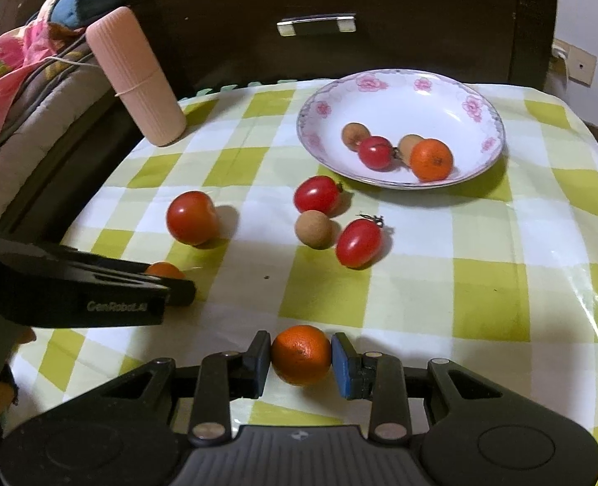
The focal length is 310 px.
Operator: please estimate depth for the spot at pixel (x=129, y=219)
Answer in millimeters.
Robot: 289 mm.
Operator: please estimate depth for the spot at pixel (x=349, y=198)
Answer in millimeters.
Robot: 243 mm.
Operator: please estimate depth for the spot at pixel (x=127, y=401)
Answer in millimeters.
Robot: 59 mm.
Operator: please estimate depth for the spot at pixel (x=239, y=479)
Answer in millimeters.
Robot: 40 mm.
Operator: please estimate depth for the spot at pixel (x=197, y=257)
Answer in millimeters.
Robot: 242 mm.
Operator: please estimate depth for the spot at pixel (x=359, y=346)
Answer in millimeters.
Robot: 177 mm.
